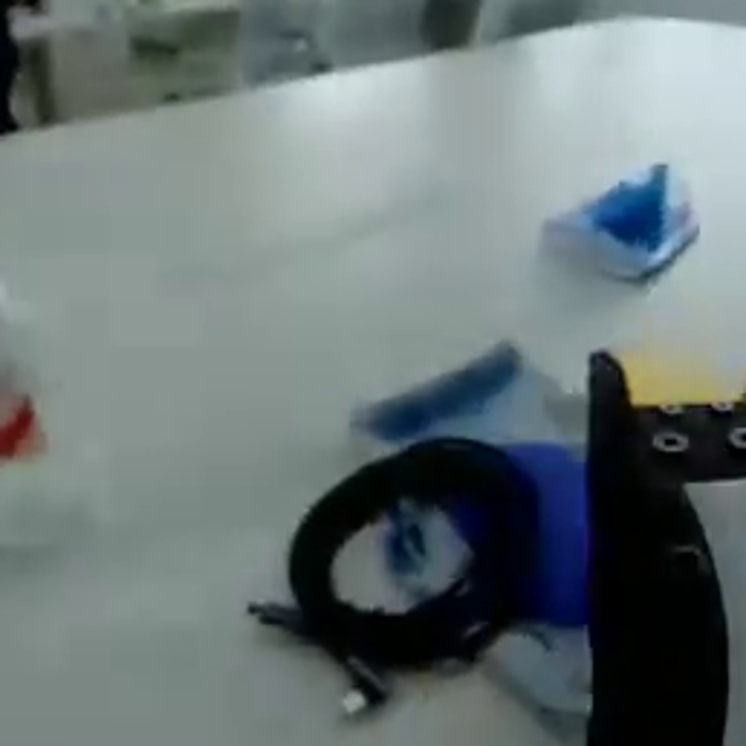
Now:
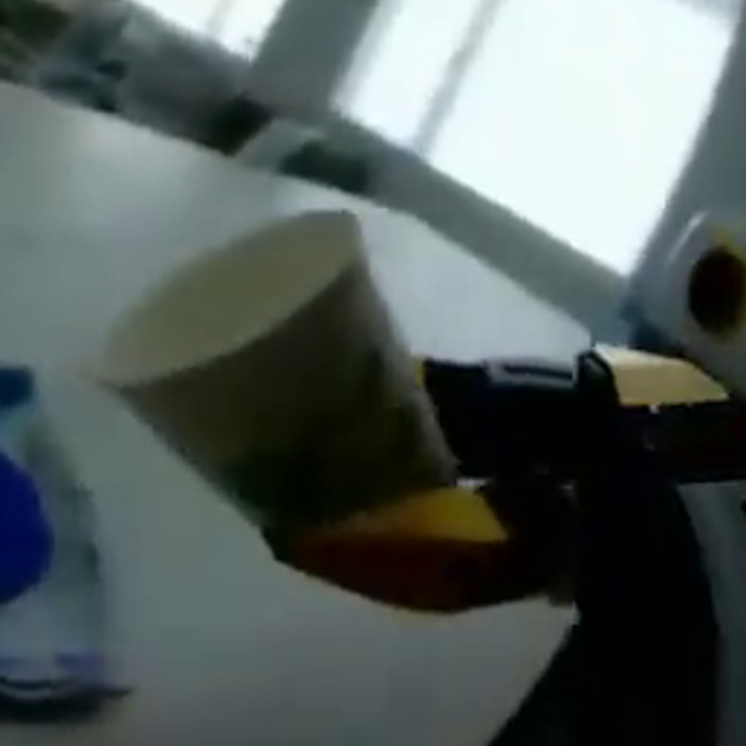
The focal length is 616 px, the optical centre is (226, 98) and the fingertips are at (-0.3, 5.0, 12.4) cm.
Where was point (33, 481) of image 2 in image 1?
[577, 446]
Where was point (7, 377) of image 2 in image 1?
[491, 363]
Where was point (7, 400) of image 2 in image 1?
[500, 385]
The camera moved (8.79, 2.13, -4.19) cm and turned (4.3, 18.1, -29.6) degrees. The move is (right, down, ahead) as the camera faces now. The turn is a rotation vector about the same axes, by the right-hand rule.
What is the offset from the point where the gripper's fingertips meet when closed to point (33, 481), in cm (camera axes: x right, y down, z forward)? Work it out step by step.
In image 1: (577, 446)
Lens distortion: too large to triangulate
Depth by eye ~ 27.2 cm
Right of the camera ~ -10.4 cm
Down from the camera ~ 20.6 cm
Offset = (right, down, depth) - fingertips = (-10.4, 20.6, 27.2) - (-0.3, 5.0, 12.4) = (-10.1, 15.6, 14.8) cm
Between the fingers? no
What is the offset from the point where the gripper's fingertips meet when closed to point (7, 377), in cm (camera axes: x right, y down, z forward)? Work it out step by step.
In image 1: (491, 363)
Lens distortion: too large to triangulate
Depth by eye ~ 32.3 cm
Right of the camera ~ -13.1 cm
Down from the camera ~ 16.6 cm
Offset = (right, down, depth) - fingertips = (-13.1, 16.6, 32.3) - (-0.3, 5.0, 12.4) = (-12.8, 11.6, 19.9) cm
Between the fingers? no
